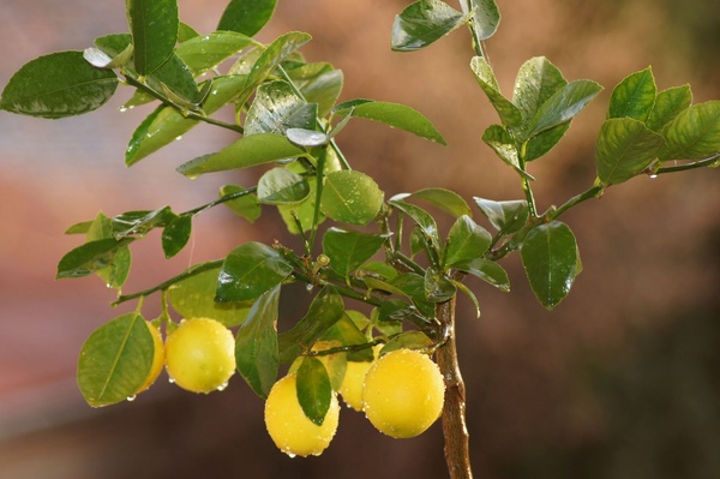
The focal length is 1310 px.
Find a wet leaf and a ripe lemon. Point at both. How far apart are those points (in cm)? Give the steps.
Wet leaf: pixel (115, 360), depth ~ 94.8 cm
Ripe lemon: pixel (403, 393), depth ~ 87.0 cm
Difference across the image ~ 20.7 cm
Depth difference = 94.8 - 87.0 = 7.8 cm
Straight-line distance = sqrt(difference across the image**2 + depth difference**2) = sqrt(20.7**2 + 7.8**2) = 22.1 cm
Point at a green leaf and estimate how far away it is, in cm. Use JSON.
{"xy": [243, 155], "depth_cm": 83.4}
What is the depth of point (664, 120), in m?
0.898
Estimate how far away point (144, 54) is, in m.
0.832
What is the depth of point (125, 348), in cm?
95.3
